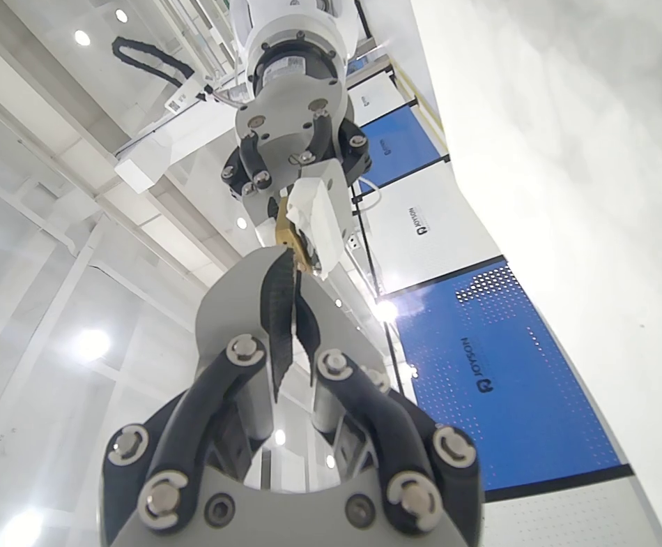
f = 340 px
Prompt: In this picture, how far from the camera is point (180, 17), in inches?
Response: 181.2 inches.

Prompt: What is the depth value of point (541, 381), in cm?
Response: 205.2 centimetres.

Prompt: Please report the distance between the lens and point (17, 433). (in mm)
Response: 1969 millimetres.

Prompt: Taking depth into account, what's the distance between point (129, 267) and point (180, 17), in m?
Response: 3.968 metres.

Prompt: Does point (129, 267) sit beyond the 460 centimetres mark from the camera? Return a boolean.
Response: False

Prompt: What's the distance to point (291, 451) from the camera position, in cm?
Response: 458.7 centimetres.

